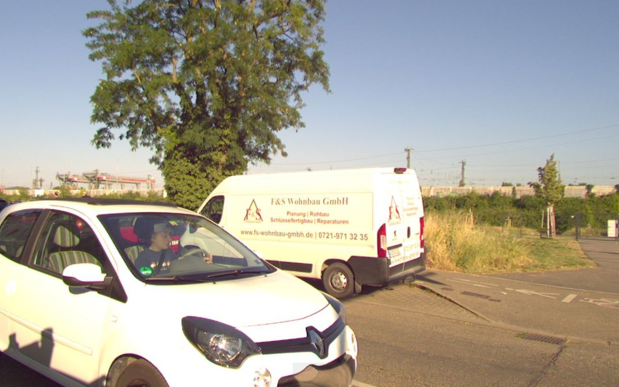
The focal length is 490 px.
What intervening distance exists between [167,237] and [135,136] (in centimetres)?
1957

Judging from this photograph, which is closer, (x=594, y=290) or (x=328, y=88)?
(x=594, y=290)

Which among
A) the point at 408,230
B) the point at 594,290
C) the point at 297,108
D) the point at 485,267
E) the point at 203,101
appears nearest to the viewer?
the point at 408,230

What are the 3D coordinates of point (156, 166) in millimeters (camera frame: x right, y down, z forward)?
(-8096, -1401, 24795)

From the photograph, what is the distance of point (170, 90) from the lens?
80.6 feet

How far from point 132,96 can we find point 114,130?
6.31ft

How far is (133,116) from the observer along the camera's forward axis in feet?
78.4

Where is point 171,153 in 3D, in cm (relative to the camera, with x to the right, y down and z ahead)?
(-629, -179, 2159)

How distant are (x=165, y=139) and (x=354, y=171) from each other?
45.2 feet

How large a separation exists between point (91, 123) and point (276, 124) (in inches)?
341

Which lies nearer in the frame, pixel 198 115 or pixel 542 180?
pixel 198 115

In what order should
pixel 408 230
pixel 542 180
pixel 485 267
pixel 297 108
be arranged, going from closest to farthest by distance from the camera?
1. pixel 408 230
2. pixel 485 267
3. pixel 297 108
4. pixel 542 180

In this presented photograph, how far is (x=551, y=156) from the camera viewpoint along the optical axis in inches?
1389

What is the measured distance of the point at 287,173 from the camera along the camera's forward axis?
1041 cm

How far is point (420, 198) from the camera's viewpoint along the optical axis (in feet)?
34.1

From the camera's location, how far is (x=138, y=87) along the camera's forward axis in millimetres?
21944

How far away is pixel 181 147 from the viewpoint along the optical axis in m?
22.0

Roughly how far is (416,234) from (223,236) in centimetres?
682

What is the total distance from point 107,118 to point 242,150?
244 inches

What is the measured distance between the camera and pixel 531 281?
11967 millimetres

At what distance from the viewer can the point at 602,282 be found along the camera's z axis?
1220 cm

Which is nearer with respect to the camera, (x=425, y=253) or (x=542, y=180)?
(x=425, y=253)

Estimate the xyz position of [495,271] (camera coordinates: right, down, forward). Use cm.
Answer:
(480, 197, 1349)
